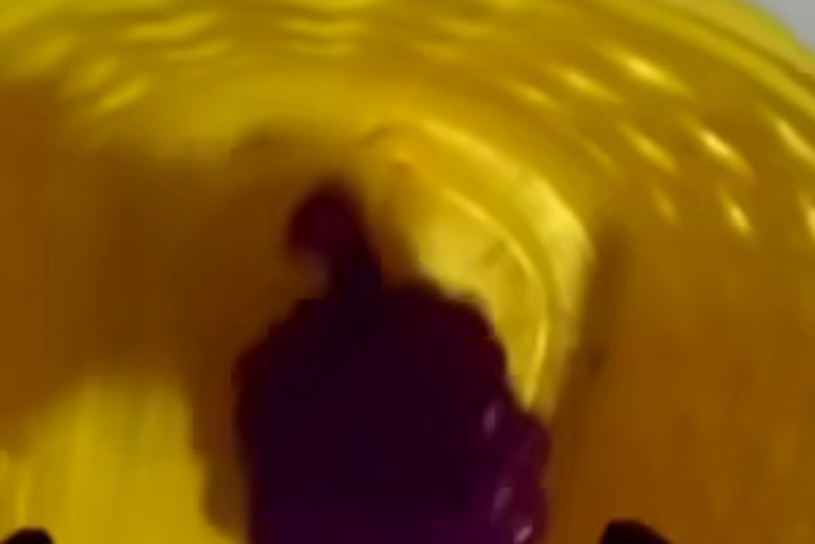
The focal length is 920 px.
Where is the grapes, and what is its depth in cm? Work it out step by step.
Position in the image: (392, 512)
Edge pixels: (246, 485), (544, 454)
Size in the image = √((544 − 246)² + (485 − 454)²) = 300 px
Real size ≈ 6.4 cm
Distance = focal length × real size ÷ size in the image = 920 × 6.4 ÷ 300 = 19.6 cm
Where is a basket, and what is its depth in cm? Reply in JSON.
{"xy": [787, 347], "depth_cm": 16.5}
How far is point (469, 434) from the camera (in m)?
0.178
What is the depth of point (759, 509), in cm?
17.1
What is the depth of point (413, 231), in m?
0.216
